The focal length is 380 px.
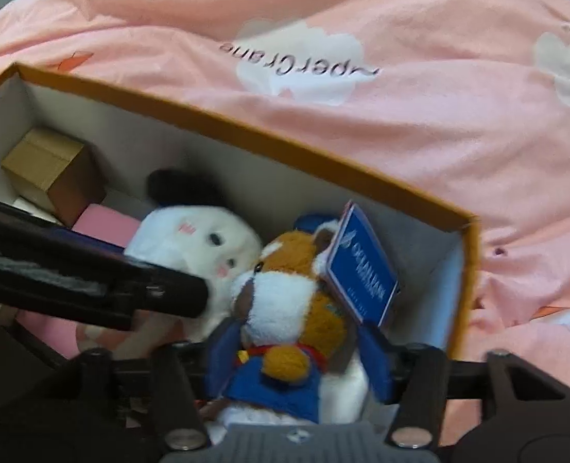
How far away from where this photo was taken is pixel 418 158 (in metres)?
0.278

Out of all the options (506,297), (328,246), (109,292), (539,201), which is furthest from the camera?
(539,201)

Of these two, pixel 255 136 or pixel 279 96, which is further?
pixel 279 96

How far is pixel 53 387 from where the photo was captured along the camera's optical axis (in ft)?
0.220

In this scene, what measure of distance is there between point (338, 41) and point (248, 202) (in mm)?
227

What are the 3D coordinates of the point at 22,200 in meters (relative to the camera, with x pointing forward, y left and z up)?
(0.235, 0.194, 0.023)

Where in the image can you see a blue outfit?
(295, 395)

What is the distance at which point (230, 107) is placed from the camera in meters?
0.319

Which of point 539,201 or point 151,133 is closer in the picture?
point 151,133

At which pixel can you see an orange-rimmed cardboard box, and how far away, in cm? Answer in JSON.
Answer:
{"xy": [255, 136], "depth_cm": 16.5}

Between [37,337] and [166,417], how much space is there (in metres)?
0.191

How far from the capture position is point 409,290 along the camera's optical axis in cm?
20.3

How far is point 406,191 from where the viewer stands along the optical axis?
0.152m

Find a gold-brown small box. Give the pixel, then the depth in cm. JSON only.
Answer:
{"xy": [49, 162], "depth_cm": 21.8}

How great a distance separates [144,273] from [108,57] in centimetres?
30.8

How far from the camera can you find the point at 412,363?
0.289 ft

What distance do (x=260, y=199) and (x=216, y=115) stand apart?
53 mm

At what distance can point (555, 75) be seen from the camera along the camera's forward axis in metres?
0.313

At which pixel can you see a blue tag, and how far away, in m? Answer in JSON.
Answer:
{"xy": [360, 270], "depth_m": 0.150}

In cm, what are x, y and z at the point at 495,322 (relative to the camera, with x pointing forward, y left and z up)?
(22.4, -13.9, -6.0)

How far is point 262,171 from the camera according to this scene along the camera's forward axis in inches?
7.15
